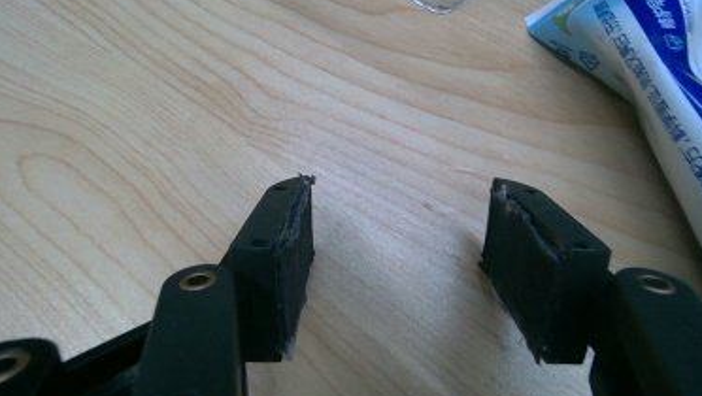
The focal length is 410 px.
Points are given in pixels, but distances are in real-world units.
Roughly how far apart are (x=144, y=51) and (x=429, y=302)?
132 millimetres

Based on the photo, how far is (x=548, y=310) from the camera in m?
0.069

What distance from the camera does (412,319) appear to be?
10.2 centimetres

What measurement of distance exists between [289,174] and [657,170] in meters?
0.112

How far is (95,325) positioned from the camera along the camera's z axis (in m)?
0.103

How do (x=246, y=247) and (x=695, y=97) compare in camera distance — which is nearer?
(x=246, y=247)

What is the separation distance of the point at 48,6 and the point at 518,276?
196mm

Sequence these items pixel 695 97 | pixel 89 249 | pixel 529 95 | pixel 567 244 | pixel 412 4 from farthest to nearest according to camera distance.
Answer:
1. pixel 412 4
2. pixel 529 95
3. pixel 89 249
4. pixel 695 97
5. pixel 567 244

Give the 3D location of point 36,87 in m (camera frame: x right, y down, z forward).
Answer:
(-0.107, -0.038, 0.143)

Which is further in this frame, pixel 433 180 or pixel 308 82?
pixel 308 82

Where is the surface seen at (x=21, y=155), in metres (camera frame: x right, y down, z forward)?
(-0.101, -0.013, 0.130)

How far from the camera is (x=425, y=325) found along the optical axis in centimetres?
10.1

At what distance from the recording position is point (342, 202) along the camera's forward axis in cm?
11.8

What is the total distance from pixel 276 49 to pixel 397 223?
3.17 inches

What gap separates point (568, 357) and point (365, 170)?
0.237 feet

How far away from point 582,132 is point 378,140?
6.6 cm

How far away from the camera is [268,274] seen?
0.069 meters

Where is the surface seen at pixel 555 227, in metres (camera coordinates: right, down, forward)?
(0.036, 0.005, 0.071)

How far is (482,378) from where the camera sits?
0.310ft

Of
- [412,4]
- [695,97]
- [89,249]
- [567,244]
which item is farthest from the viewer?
[412,4]

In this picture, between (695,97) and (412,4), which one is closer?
(695,97)

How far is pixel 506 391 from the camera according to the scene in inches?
3.66

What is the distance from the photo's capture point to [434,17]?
15.6cm
